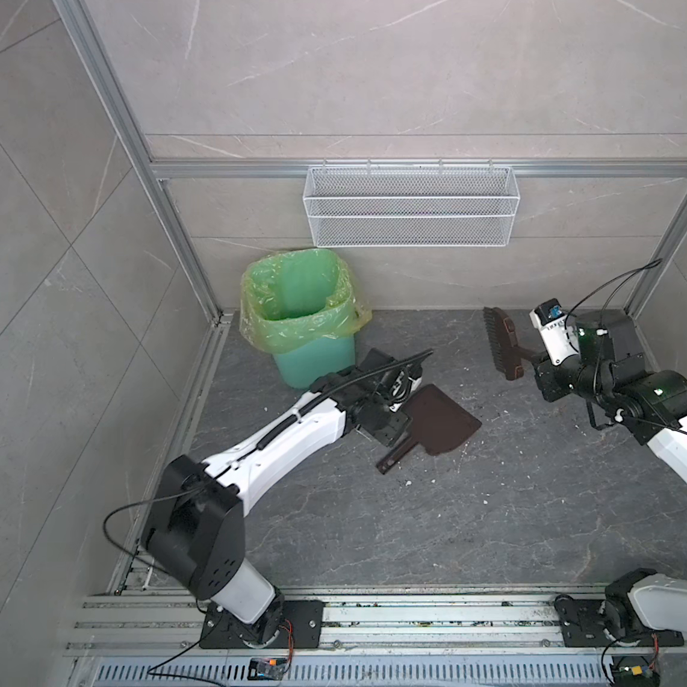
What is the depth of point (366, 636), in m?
0.74
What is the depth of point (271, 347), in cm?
91.9
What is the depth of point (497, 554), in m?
0.83
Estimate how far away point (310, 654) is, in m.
0.73
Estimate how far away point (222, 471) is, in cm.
46.2
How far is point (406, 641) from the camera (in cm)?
74.3
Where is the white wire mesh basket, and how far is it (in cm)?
(342, 214), 95.5 cm
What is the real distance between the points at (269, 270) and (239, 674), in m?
0.75
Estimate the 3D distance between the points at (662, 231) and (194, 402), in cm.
122.0
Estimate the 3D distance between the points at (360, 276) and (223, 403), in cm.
47.8
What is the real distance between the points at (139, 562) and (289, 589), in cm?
40.2
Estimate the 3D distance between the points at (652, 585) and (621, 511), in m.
0.26
